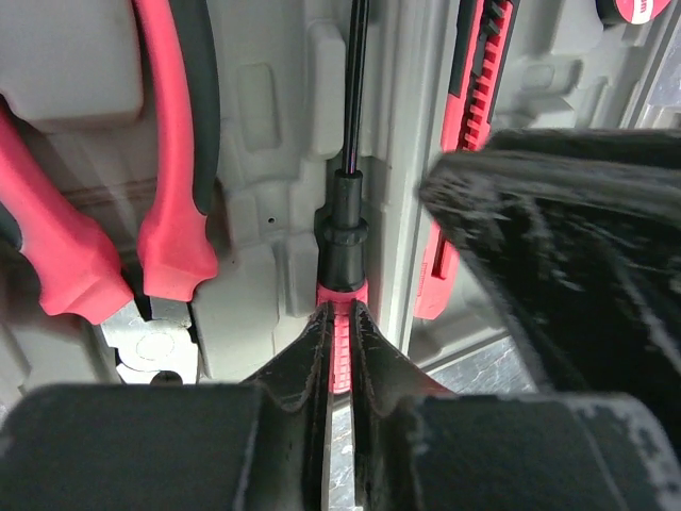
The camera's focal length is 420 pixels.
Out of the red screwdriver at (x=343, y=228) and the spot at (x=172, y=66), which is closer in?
The spot at (x=172, y=66)
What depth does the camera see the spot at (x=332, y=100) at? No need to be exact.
12 cm
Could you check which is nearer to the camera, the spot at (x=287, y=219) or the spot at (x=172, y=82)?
The spot at (x=172, y=82)
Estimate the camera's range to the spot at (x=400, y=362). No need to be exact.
9 cm
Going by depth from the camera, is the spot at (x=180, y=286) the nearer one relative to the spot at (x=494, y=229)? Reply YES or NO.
NO
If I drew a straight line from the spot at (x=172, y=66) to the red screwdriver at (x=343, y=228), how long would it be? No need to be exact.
7 cm
